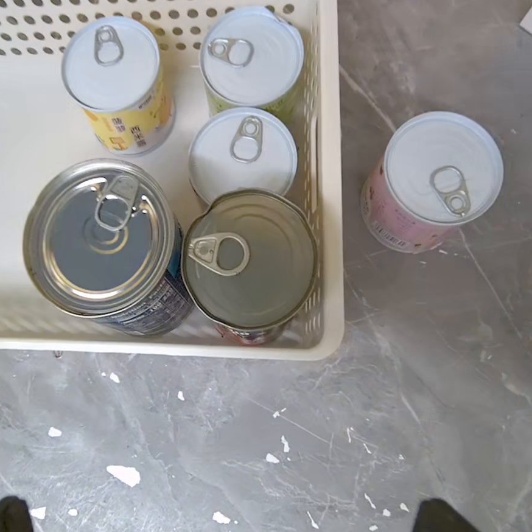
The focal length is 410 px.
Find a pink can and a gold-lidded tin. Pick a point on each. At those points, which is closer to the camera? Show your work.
Pink can: pixel (435, 181), depth ≈ 27.0 cm
Gold-lidded tin: pixel (248, 259), depth ≈ 22.2 cm
Depths: 22.2 < 27.0
Answer: gold-lidded tin
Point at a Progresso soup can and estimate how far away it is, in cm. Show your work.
Position in the image: (102, 234)
Edges: (25, 262), (181, 239)
Size in the image = √((181 − 25)² + (262 − 239)²) = 158 px
Actual size ≈ 8.8 cm
Depth = focal length × actual size / size in the image = 410 × 8.8 / 158 = 22.8 cm
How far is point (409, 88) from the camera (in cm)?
34.8
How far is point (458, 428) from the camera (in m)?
0.295
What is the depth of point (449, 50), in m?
0.353
